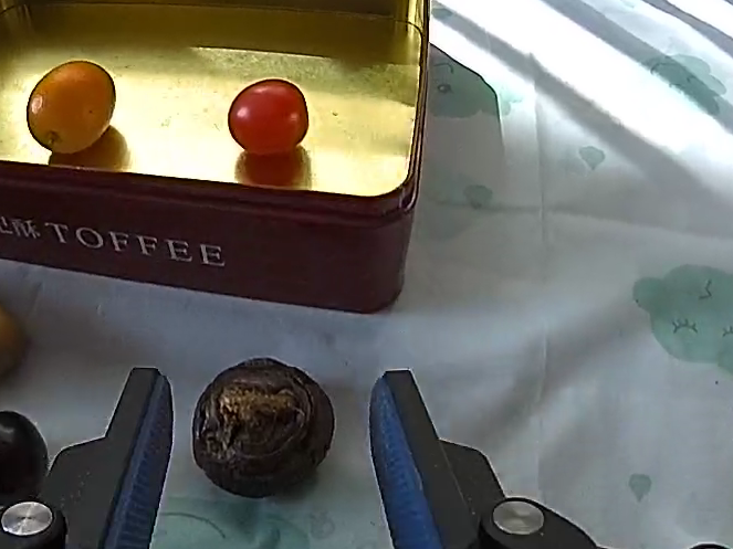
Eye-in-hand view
**Is the red tomato at (270, 120) narrower than 2 inches or not?
a. Yes
b. No**
a

**Based on the photo, is the dark wrinkled fruit at (263, 420) narrow enough to grip with fingers that open to 2 inches?
a. Yes
b. No**
a

**Imagine the robot picked up the dark wrinkled fruit at (263, 420) and placed it at the red tomato at (270, 120). Would it have moved the object closer to the camera or farther from the camera?
a. closer
b. farther**
b

**If you start at the red tomato at (270, 120) and move toward the dark wrinkled fruit at (263, 420) in the picture, do you go down or up?
a. down
b. up**
a

